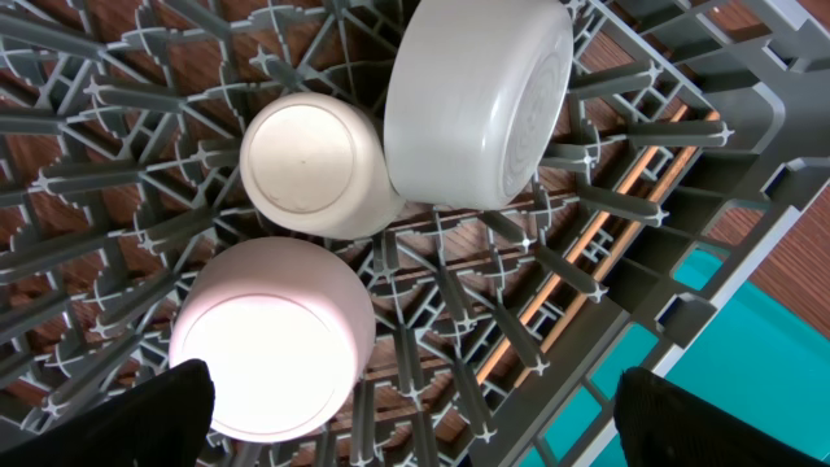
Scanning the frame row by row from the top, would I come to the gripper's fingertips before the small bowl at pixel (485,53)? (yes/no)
no
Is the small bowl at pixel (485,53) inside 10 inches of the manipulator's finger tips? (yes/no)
yes
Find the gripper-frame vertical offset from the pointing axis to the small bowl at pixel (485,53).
up by 2.5 inches
